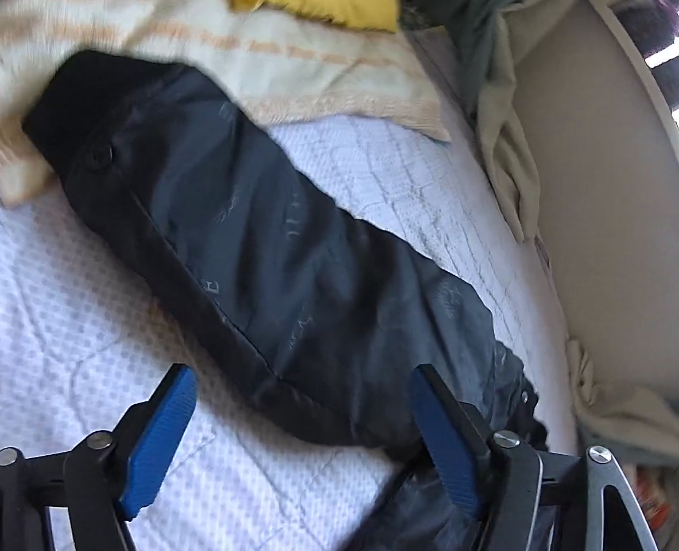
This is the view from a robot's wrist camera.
Given 10 centimeters, is the jacket sleeve seen at x=254, y=244 nearer the camera than that?
1: Yes
2: No
Answer: 2: No
How much distance separates the camera from the spot at x=130, y=461?
1: 6 centimeters
2: 4 centimeters
Answer: 1: 6 centimeters
Would you say the spot at x=217, y=419 lies more than 12 centimeters from where the camera is?
1: No
2: Yes
Answer: 2: Yes
how far is the jacket sleeve seen at x=254, y=244 from the spot at x=84, y=188 in real life
1: 5 centimeters
2: 10 centimeters
3: 7 centimeters
Answer: 2: 10 centimeters
Camera-to-spot at x=383, y=339 range?
1: 14 centimeters
2: 34 centimeters
3: 22 centimeters
4: 52 centimeters
Answer: 3: 22 centimeters
What's the camera depth reading for the spot at x=177, y=453?
1: 16 centimeters
2: 33 centimeters
Answer: 1: 16 centimeters
